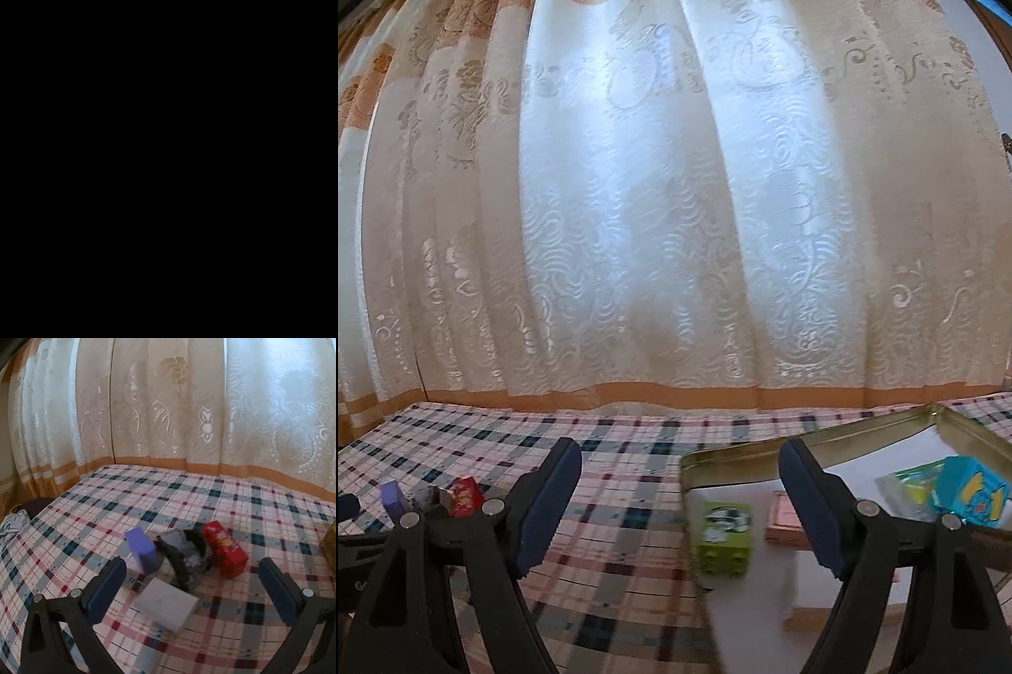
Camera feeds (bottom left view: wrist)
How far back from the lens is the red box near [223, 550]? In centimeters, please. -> Around 15.6 cm
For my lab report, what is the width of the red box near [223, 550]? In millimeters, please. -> Around 28 mm
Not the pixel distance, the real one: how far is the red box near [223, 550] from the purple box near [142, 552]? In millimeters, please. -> Around 79 mm
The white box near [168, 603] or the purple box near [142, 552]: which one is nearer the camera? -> The white box
